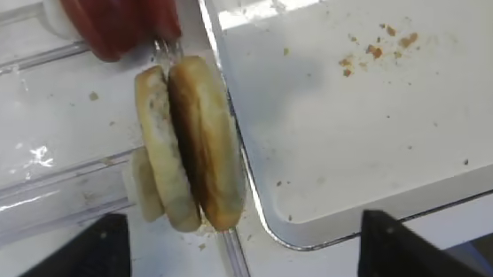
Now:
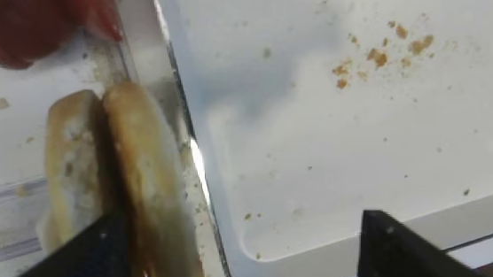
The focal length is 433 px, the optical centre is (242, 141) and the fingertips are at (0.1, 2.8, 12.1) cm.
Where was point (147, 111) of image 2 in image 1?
[202, 62]
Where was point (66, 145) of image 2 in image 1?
[150, 90]
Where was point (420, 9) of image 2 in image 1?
[404, 13]
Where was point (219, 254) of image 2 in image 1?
[258, 212]
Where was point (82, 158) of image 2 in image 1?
[159, 98]
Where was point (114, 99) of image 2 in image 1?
[178, 64]
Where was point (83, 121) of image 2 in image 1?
[160, 77]
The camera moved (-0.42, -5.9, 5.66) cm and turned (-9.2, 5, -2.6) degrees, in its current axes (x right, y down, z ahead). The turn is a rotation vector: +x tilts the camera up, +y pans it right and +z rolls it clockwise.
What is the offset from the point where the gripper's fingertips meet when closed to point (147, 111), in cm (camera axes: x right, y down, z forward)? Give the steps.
Match in image 1: (202, 62)
Lens distortion: small
With the camera's turn undone = (202, 62) rotated by (9.2, -5, 2.6) degrees = (166, -17)
Disparity in y = -17 - 111 = -128 px
Pixels from centre = -17 - 141 = -158 px
Depth = (focal length × move down - pixels from centre × move ahead) / disparity = (433 × (-5.9) - (-158) × 5.66) / (-128) = (-2554.7 - (-894.28)) / (-128) = -1660.42 / (-128) = 13.0 cm
Right of the camera = (x - centre x) × depth / focal length = (147 - 242) × 13.0 / 433 = -2.9 cm
Down from the camera = (y - centre y) × depth / focal length = (111 - 141) × 13.0 / 433 = -0.9 cm
Offset = (right, down, depth) - fingertips = (-2.9, -0.9, 13.0) - (0.1, 2.8, 12.1) = (-3.0, -3.7, 0.9) cm
Would closing now pinch that exact spot? no
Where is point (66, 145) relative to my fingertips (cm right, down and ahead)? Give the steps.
Match in image 1: (150, 90)
Lens distortion: small
With the camera's turn undone = (150, 90) rotated by (9.2, -5, 2.6) degrees = (110, 10)
Disparity in y = 10 - 145 = -135 px
Pixels from centre = 10 - 141 = -131 px
Depth = (focal length × move down - pixels from centre × move ahead) / disparity = (433 × (-5.9) - (-131) × 5.66) / (-135) = (-2554.7 - (-741.46)) / (-135) = -1813.24 / (-135) = 13.4 cm
Right of the camera = (x - centre x) × depth / focal length = (66 - 242) × 13.4 / 433 = -5.4 cm
Down from the camera = (y - centre y) × depth / focal length = (145 - 141) × 13.4 / 433 = 0.1 cm
Offset = (right, down, depth) - fingertips = (-5.4, 0.1, 13.4) - (0.1, 2.8, 12.1) = (-5.5, -2.7, 1.3) cm
Would closing now pinch that exact spot? no
